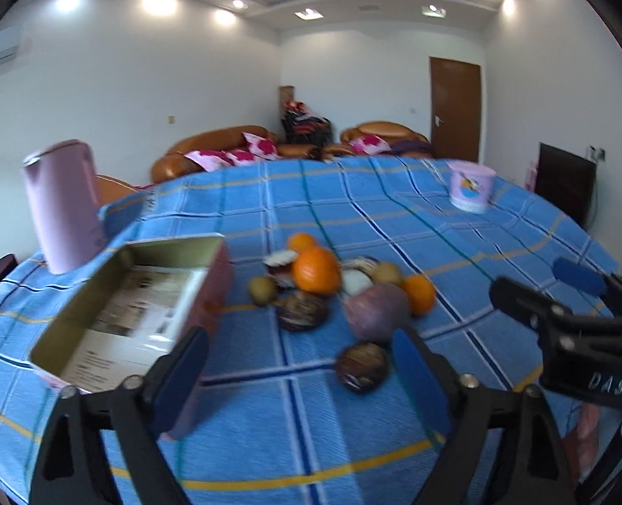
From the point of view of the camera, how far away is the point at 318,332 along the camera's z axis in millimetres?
200

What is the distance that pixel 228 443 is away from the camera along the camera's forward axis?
118 mm

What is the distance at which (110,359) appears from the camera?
16.1 cm

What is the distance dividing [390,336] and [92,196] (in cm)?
51.2

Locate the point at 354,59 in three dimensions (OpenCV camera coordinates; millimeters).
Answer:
(759, -3236, 3353)

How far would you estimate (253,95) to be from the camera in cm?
332.9

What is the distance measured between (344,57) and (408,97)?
1.271m

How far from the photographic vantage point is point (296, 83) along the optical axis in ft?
12.646

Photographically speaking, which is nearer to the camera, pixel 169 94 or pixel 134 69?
pixel 134 69

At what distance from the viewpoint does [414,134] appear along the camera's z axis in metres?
3.392

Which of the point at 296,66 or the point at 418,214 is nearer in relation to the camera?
the point at 418,214

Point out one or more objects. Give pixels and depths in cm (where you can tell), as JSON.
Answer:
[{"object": "pink kettle", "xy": [63, 207]}, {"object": "blue checked tablecloth", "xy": [308, 413], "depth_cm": 13.8}, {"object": "open pink tin box", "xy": [141, 308], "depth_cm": 22.2}]

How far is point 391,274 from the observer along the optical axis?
8.19 inches

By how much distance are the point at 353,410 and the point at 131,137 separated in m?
2.721

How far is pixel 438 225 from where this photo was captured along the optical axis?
0.351 meters

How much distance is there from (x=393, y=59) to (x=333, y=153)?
2.096 meters

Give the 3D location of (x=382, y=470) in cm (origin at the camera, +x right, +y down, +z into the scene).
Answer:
(4.1, 12.1, 10.0)
